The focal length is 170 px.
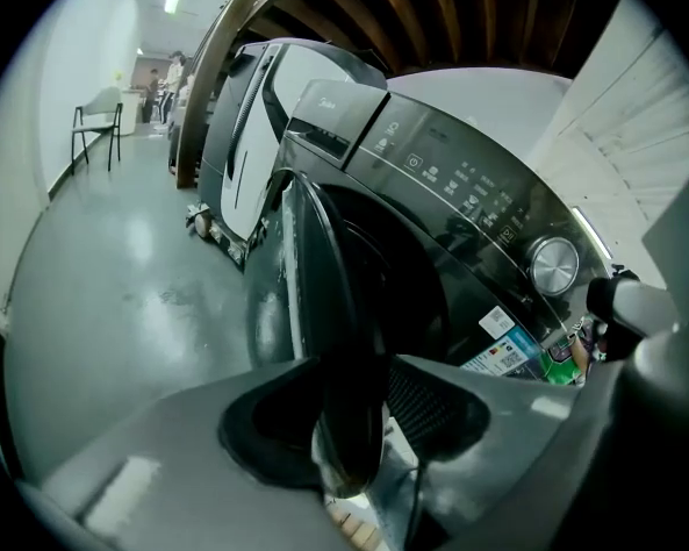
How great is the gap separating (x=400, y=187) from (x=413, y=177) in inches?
0.78

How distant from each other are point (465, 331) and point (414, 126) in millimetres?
269

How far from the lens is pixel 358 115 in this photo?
192mm

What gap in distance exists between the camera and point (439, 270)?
196 mm

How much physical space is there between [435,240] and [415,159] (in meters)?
0.099

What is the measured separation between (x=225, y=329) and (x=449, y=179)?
841mm

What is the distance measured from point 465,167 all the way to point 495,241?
0.284 ft

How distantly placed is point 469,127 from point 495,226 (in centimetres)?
11.6

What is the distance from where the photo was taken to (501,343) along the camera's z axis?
176mm

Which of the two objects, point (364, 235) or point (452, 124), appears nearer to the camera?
point (452, 124)

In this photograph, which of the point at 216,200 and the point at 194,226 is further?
the point at 194,226

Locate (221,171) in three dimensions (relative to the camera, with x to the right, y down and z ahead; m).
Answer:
(-0.519, -0.431, 0.584)

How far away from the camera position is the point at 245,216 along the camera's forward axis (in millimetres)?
624

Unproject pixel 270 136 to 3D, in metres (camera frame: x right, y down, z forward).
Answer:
(-0.246, -0.451, 0.458)

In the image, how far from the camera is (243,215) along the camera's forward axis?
0.627 meters

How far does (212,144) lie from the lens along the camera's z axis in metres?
0.561

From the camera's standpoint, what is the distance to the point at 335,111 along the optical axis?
210 millimetres

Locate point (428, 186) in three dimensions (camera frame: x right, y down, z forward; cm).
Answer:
(9.6, -10.2, 17.5)

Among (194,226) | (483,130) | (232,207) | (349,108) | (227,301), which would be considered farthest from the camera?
(194,226)

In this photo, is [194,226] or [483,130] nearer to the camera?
[483,130]

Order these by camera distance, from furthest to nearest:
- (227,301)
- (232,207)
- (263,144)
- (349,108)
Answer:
(227,301), (232,207), (263,144), (349,108)

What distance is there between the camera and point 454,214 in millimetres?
168

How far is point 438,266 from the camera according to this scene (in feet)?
0.642
